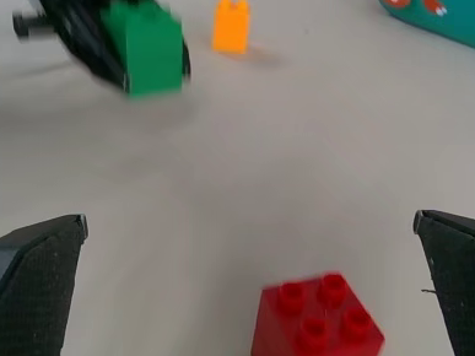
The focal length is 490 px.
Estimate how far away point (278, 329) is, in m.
0.160
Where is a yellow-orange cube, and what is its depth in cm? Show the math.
Location: (232, 26)
Endpoints: (229, 54), (232, 0)
Apparent size = √((232 − 229)² + (54 − 0)²) = 54 px
Actual size ≈ 4.8 cm
Distance = focal length × actual size ÷ apparent size = 490 × 4.8 ÷ 54 = 43.6 cm
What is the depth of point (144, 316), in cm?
19.6
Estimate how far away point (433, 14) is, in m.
0.569
